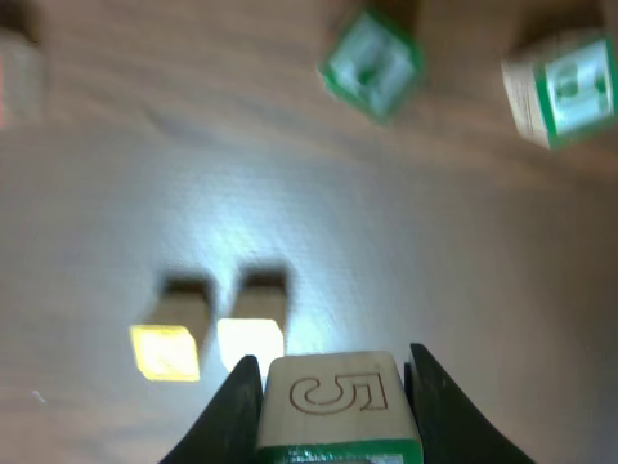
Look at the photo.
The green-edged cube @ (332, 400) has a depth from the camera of 7.8 cm.
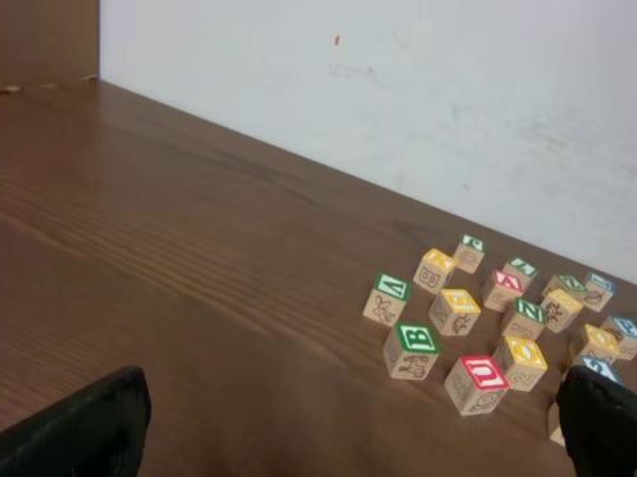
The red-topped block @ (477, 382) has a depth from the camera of 29.6 cm.
